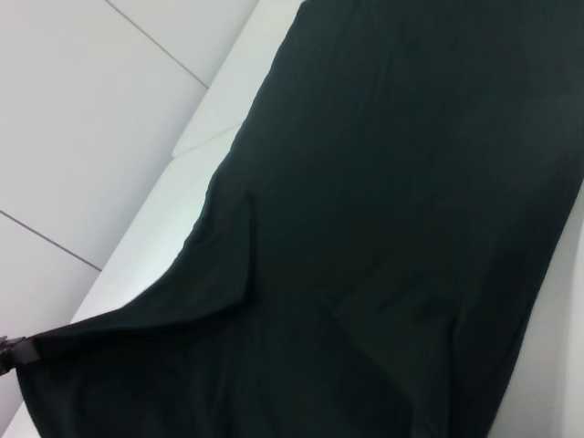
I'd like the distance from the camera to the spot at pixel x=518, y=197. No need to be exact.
About 301 millimetres
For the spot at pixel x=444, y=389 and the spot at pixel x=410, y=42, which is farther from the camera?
The spot at pixel x=410, y=42
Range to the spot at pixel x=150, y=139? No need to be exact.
About 966 millimetres
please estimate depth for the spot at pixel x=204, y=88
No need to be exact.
About 1038 millimetres
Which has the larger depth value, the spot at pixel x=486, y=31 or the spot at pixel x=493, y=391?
The spot at pixel x=486, y=31
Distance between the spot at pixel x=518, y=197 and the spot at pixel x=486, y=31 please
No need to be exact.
About 179 millimetres
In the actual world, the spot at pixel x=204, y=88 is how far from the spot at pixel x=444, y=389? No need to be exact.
About 873 millimetres
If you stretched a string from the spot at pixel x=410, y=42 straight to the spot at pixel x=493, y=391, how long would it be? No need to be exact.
About 342 millimetres
